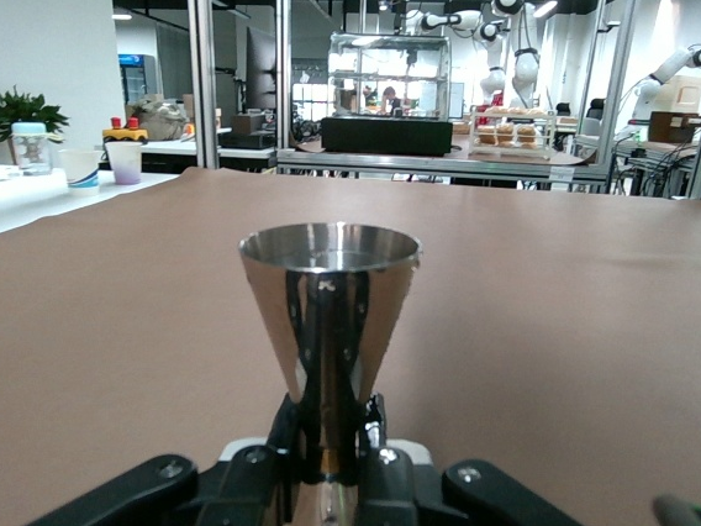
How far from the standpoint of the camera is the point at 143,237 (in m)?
0.644

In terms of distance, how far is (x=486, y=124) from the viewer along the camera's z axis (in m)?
1.952

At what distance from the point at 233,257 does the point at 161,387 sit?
0.273 meters

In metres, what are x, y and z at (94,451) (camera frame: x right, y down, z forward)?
(-0.137, 0.101, 0.260)

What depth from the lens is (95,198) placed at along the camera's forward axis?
920mm

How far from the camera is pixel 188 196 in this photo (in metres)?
0.909

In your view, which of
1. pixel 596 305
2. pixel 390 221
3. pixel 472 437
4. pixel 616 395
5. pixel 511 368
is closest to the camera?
pixel 472 437

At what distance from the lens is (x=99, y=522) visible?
3.73 inches

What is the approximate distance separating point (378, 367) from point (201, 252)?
20.26 inches

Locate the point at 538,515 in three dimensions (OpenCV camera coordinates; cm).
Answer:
(3.8, 5.1, 9.6)

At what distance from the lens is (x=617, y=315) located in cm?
44.8

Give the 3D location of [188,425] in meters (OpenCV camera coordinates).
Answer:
(-0.095, 0.095, 0.282)

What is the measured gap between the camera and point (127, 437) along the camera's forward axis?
271mm

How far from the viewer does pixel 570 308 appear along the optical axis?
461mm

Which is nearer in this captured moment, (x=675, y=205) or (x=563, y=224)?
(x=563, y=224)

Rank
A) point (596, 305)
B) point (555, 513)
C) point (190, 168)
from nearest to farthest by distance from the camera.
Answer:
point (555, 513), point (596, 305), point (190, 168)

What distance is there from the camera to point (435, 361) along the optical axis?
0.359 m

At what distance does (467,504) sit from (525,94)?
2.350m

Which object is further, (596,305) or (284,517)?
(596,305)

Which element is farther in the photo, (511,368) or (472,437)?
(511,368)

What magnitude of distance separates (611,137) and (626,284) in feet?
4.411

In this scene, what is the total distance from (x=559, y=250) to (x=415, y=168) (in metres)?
1.097

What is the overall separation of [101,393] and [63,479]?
0.247 feet
